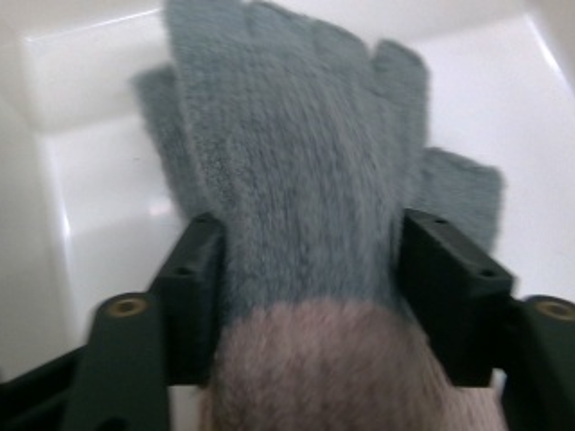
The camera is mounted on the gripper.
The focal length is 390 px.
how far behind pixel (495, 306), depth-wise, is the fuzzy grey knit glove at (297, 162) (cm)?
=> 2.3 cm.
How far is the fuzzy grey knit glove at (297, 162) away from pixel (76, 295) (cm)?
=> 9.7 cm.
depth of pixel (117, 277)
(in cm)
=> 13.8 cm.
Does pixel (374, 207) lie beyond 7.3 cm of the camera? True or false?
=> True.
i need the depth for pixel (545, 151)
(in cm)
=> 15.1 cm.
